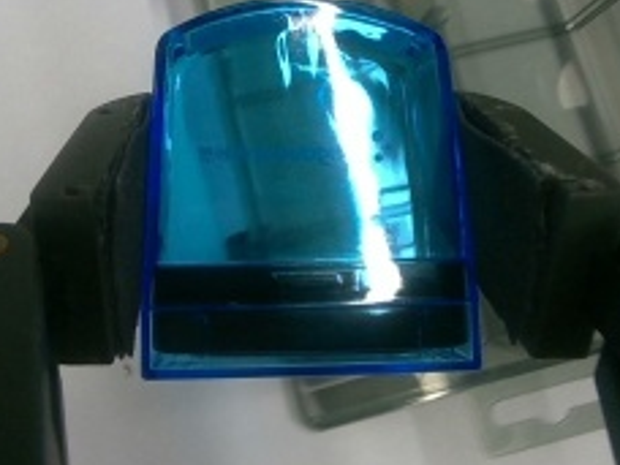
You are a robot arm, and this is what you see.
**Question:** Is the small translucent blue case's width under 100 mm? Answer yes or no.
**Answer:** yes

**Question:** Let me know the depth of the small translucent blue case.
**Answer:** 78 mm

